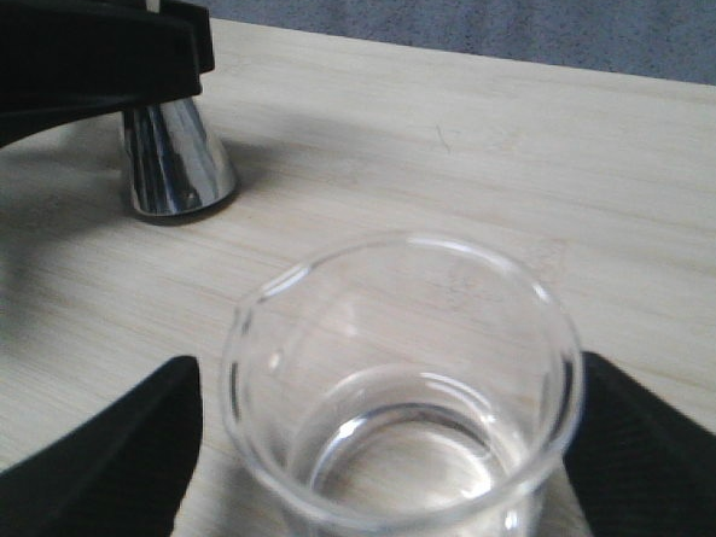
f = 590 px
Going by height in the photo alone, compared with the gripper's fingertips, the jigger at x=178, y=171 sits higher.
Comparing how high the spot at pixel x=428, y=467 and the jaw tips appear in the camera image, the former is lower.
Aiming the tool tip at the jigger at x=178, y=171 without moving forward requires 7.1 cm to the left and 2.0 cm up.
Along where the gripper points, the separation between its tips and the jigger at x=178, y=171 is 9.8 cm.
